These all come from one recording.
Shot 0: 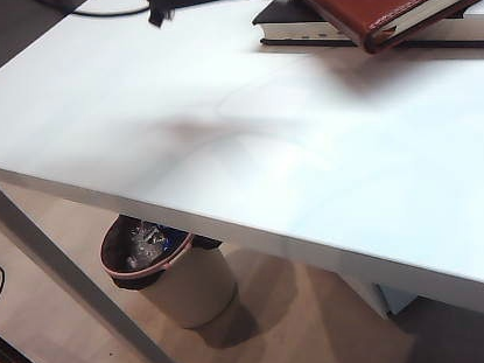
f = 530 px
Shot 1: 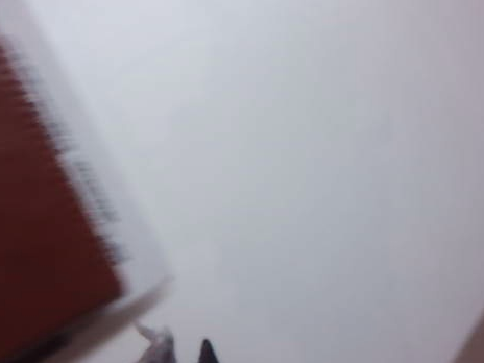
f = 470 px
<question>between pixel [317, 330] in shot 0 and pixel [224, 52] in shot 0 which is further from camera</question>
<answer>pixel [317, 330] in shot 0</answer>
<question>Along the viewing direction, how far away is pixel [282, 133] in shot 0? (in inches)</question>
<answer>14.0</answer>
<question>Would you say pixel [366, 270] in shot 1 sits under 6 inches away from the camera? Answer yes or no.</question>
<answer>No.</answer>
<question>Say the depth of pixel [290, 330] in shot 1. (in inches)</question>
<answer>10.2</answer>
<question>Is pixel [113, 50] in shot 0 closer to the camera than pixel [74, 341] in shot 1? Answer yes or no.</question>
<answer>No.</answer>
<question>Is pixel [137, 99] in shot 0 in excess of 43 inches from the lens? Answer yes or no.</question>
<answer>No.</answer>
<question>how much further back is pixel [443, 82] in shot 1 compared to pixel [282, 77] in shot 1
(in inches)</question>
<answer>3.5</answer>
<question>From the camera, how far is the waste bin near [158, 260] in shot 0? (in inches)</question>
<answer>45.1</answer>
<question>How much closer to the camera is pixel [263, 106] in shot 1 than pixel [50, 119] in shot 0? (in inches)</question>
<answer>11.0</answer>
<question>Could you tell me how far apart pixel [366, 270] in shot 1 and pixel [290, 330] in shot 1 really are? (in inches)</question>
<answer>2.7</answer>
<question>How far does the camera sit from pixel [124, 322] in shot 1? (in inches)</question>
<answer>8.4</answer>
